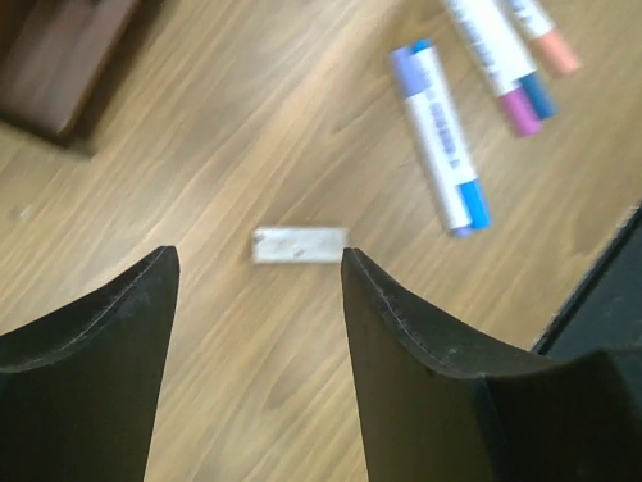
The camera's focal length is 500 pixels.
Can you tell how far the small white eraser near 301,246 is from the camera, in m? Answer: 0.299 m.
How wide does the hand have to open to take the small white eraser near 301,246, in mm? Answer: 21 mm.
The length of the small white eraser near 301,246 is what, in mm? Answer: 56 mm.
